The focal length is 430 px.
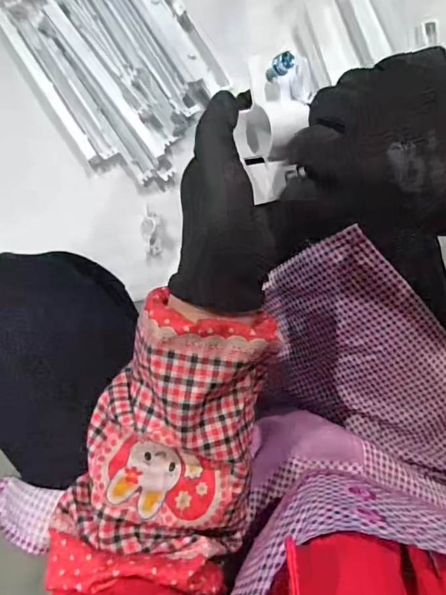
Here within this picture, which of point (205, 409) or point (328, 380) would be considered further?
point (328, 380)

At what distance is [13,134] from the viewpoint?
3.639 feet

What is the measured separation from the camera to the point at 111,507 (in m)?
0.264

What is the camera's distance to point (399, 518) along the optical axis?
214 mm

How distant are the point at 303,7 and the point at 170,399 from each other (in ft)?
2.722

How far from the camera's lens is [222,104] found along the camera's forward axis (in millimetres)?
255

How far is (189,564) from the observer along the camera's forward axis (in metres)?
0.265

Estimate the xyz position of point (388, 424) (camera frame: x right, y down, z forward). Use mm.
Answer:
(146, 111, 381)

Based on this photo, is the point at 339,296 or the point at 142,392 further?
the point at 339,296

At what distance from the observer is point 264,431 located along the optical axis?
411 millimetres

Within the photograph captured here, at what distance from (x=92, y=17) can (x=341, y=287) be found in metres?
0.717

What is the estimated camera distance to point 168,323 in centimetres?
24.8

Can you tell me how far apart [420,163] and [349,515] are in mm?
170

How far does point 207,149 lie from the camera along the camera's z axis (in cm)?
25.7

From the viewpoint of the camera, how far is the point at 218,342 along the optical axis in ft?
0.833

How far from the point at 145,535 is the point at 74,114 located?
2.340 ft

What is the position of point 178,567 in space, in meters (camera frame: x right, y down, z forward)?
(-0.027, 0.163, 0.261)

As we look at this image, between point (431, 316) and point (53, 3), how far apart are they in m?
0.818

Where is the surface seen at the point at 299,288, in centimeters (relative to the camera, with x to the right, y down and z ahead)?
(6.7, -0.8, 37.9)

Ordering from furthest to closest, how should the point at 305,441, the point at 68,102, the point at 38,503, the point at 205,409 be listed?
the point at 68,102 > the point at 305,441 > the point at 38,503 > the point at 205,409

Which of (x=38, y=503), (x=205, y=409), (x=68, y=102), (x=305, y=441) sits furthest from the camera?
(x=68, y=102)

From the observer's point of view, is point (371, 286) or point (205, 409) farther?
point (371, 286)

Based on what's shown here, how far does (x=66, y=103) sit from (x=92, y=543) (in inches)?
28.62
